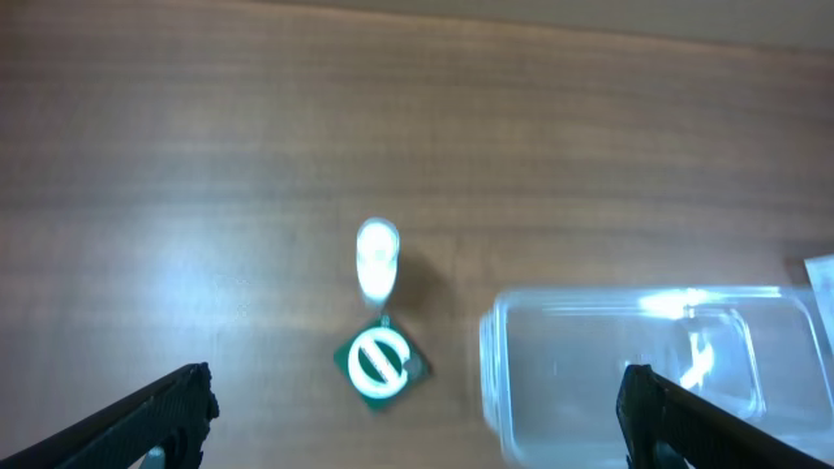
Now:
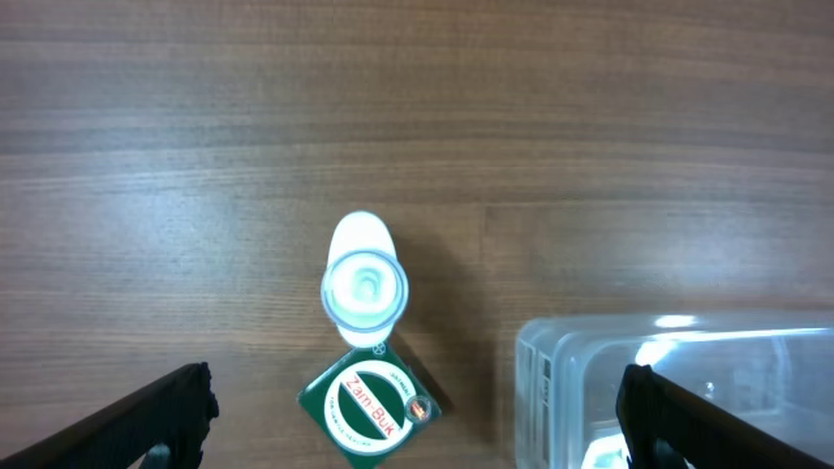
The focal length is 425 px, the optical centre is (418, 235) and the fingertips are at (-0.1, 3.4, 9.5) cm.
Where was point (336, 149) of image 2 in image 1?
[354, 203]
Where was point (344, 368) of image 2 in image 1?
[362, 332]
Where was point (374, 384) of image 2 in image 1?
[382, 346]
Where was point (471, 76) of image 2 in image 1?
[443, 159]
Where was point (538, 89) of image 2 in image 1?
[489, 165]
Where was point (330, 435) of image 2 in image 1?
[350, 381]
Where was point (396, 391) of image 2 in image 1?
[397, 352]
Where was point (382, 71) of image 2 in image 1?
[383, 157]
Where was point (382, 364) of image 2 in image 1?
[388, 331]
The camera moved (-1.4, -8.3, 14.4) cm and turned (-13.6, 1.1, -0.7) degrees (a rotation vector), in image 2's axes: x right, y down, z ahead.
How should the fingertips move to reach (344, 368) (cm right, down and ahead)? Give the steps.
In image 1: (362, 332)
Lens distortion: small
Corrected for the turn = (362, 332) rotated by (13.6, -1.1, 0.7) degrees = (355, 229)
Parallax in y = 229 - 368 = -139 px
Pixels from centre = 229 - 235 = -6 px
Depth = (focal length * move down - pixels from centre * move ahead) / parallax = (425 * (-8.3) - (-6) * 14.4) / (-139) = (-3527.5 - (-86.4)) / (-139) = -3441.1 / (-139) = 24.8 cm
Right of the camera = (x - centre x) * depth / focal length = (344 - 418) * 24.8 / 425 = -4.3 cm
Down from the camera = (y - centre y) * depth / focal length = (368 - 235) * 24.8 / 425 = 7.8 cm
Offset = (right, down, depth) - fingertips = (-4.3, 7.8, 24.8) - (-0.1, 3.4, 9.5) = (-4.2, 4.4, 15.3) cm
Would the fingertips close on that exact spot? no
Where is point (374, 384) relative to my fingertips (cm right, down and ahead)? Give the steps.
In image 1: (382, 346)
Lens distortion: small
Corrected for the turn = (382, 346) rotated by (13.6, -1.1, 0.7) degrees = (374, 242)
Parallax in y = 242 - 384 = -142 px
Pixels from centre = 242 - 235 = 7 px
Depth = (focal length * move down - pixels from centre * move ahead) / parallax = (425 * (-8.3) - 7 * 14.4) / (-142) = (-3527.5 - 100.8) / (-142) = -3628.3 / (-142) = 25.6 cm
Right of the camera = (x - centre x) * depth / focal length = (374 - 418) * 25.6 / 425 = -2.7 cm
Down from the camera = (y - centre y) * depth / focal length = (384 - 235) * 25.6 / 425 = 9.0 cm
Offset = (right, down, depth) - fingertips = (-2.7, 9.0, 25.6) - (-0.1, 3.4, 9.5) = (-2.6, 5.6, 16.1) cm
Would the fingertips close on that exact spot? no
